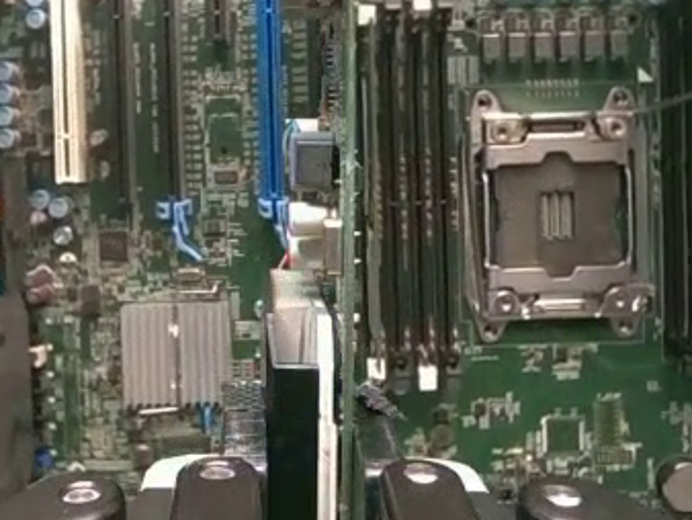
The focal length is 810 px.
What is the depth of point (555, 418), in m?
0.332
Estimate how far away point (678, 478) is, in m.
0.329
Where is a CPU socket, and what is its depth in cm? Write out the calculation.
Pixel: (551, 181)
Endpoints: (551, 114), (562, 320)
Apparent size = √((562 - 551)² + (320 - 114)²) = 206 px
Physical size ≈ 8.4 cm
Distance = focal length · physical size / apparent size = 810 · 8.4 / 206 = 33.0 cm
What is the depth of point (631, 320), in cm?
32.9
